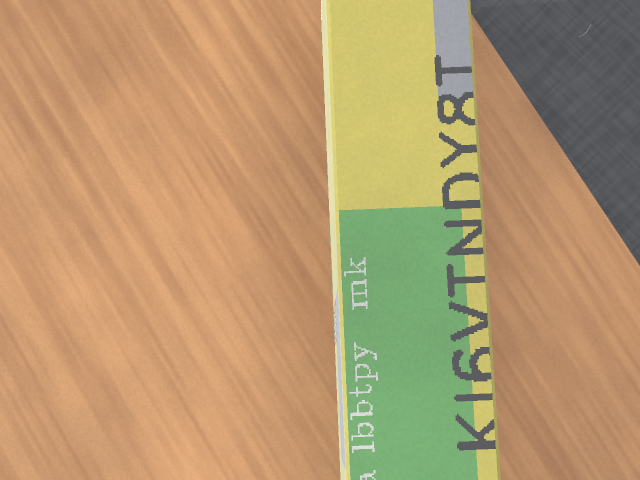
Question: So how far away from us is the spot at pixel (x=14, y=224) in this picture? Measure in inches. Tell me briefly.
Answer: 13.1 inches.

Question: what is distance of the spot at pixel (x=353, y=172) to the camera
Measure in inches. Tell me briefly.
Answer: About 9.5 inches.

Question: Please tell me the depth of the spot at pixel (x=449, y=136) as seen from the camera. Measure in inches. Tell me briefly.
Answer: About 9.6 inches from the camera.

